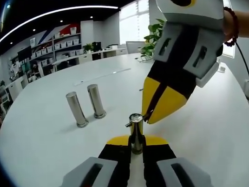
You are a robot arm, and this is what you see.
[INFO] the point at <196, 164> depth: 78 mm
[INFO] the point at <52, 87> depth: 376 mm
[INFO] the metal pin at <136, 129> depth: 96 mm
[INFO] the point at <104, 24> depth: 4828 mm
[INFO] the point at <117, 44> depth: 4111 mm
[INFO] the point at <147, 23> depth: 2636 mm
